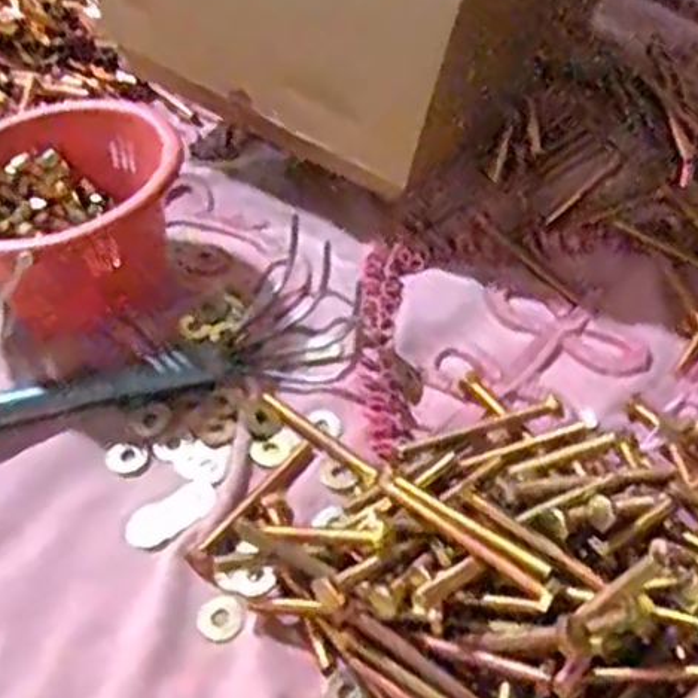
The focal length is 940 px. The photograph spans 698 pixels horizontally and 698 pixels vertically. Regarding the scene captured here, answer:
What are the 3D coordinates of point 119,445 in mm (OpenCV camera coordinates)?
(-148, 62, 609)

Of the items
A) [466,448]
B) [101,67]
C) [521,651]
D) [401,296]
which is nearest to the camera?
[521,651]

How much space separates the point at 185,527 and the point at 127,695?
10.3 centimetres

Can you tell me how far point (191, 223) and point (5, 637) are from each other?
0.356 metres

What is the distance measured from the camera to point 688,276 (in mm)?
689

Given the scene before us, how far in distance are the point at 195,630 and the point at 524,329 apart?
1.014 feet

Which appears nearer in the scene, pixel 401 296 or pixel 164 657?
pixel 164 657

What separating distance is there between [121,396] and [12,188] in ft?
0.611

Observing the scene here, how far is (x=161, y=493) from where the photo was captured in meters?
0.589

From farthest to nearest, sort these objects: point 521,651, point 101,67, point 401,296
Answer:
point 101,67 → point 401,296 → point 521,651

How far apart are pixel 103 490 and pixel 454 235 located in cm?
32.1

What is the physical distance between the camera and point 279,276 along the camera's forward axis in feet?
2.312

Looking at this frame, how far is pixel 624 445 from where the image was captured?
0.594 metres

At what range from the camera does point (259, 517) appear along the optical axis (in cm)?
56.6

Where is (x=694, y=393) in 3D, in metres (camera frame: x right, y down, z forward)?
(0.228, 0.029, 0.635)

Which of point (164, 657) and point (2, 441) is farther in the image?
point (2, 441)

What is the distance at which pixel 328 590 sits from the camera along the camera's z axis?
1.597 ft

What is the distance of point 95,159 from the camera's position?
2.331 feet

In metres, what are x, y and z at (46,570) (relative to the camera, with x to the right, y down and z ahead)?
(-0.177, 0.129, 0.553)

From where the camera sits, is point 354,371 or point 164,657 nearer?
point 164,657

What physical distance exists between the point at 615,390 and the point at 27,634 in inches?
15.55

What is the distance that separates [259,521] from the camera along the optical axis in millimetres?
562

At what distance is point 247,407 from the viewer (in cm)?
62.9
